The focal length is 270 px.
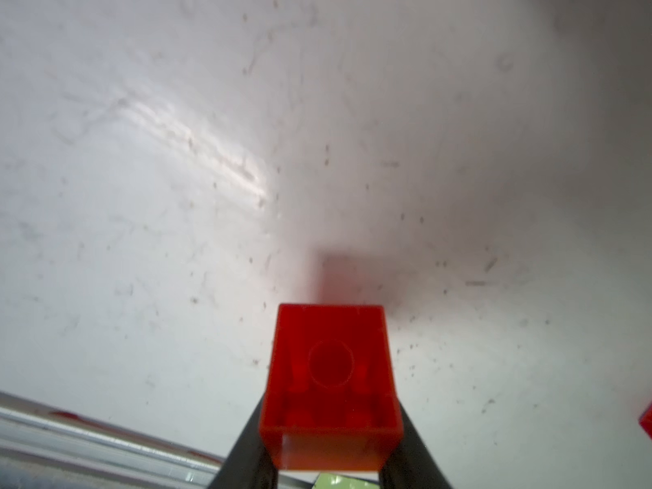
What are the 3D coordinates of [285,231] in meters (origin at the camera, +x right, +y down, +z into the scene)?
(-0.013, -0.004, 0.090)

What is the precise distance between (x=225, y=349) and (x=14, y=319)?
8.9 cm

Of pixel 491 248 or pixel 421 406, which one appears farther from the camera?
pixel 421 406

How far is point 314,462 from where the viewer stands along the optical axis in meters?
0.073

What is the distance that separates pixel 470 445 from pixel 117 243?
222 millimetres

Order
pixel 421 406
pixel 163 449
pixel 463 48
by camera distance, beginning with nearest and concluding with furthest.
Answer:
pixel 463 48 → pixel 421 406 → pixel 163 449

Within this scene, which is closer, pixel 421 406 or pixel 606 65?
pixel 606 65

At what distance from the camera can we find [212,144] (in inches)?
2.97

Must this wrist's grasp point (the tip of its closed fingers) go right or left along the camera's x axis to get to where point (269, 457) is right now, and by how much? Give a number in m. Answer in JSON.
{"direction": "left", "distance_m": 0.017}

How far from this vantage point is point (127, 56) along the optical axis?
0.065 metres

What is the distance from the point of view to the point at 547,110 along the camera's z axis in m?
0.069

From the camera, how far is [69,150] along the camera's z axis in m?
0.077

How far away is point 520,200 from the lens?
0.271 ft

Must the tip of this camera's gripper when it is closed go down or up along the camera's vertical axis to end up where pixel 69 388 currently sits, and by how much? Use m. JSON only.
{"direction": "down", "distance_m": 0.022}

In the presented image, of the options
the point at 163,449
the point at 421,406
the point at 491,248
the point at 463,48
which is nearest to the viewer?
the point at 463,48

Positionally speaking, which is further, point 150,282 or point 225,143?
point 150,282

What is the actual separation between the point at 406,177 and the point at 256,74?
0.047 metres

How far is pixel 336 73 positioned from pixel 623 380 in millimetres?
190

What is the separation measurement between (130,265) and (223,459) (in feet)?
0.560

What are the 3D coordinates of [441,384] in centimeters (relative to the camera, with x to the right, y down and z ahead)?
(5.9, 6.6, 13.9)

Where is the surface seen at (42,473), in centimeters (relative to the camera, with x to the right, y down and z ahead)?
(-21.1, 15.9, 20.8)

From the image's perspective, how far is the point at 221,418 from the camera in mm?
165

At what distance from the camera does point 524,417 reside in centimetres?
15.7

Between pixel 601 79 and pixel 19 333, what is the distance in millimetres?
224

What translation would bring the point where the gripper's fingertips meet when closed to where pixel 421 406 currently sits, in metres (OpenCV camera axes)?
(0.052, 0.034, 0.056)

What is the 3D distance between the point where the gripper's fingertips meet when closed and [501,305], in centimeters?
7.4

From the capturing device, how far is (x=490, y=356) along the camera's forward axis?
126mm
